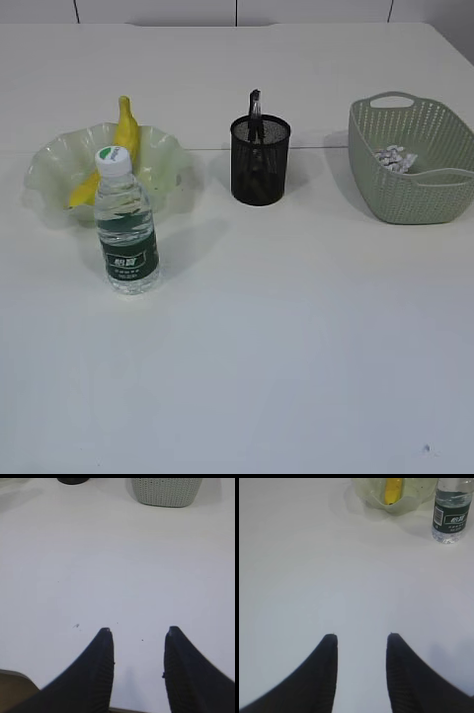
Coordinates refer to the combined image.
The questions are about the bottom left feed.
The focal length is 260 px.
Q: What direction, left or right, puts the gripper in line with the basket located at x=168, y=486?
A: Right.
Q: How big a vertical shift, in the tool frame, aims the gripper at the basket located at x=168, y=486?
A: Up: 0.029 m.
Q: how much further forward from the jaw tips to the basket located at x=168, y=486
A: About 0.422 m.
